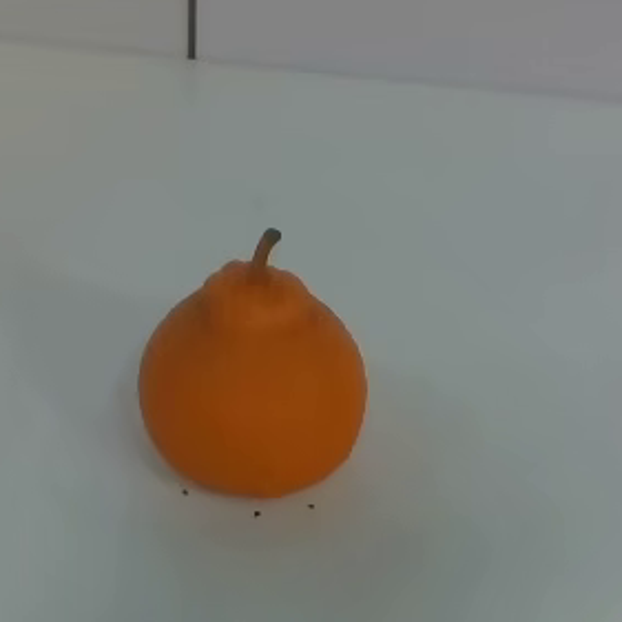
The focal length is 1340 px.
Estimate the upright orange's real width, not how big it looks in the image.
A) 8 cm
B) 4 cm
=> A
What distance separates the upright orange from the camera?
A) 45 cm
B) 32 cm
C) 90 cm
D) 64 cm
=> A
